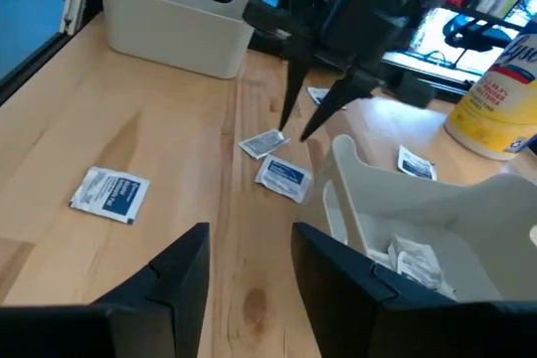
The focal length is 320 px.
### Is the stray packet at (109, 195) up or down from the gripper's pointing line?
Down.

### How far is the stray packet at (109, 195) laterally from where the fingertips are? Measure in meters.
0.104 m to the left.

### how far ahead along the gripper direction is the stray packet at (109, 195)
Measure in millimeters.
144 mm forward.

